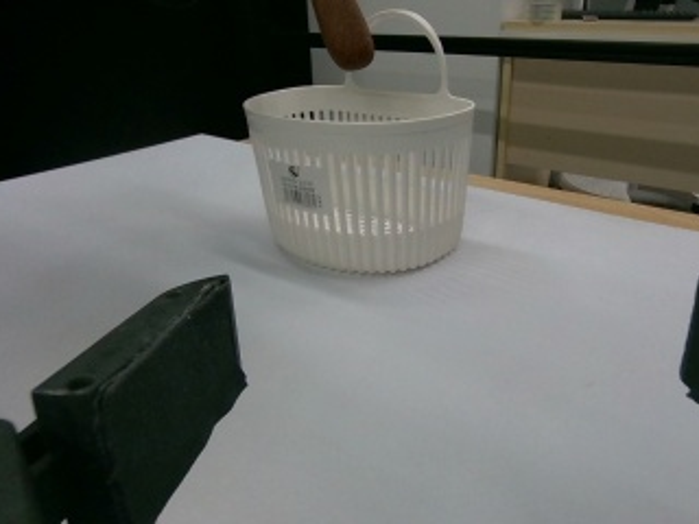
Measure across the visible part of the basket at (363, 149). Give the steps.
Actual span ≈ 14.0 cm
Opposite edges: (259, 170), (470, 124)
Apparent span = √((470 − 259)² + (170 − 124)²) = 216 px
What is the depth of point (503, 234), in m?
0.38
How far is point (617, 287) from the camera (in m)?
0.30
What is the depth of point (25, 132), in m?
0.87
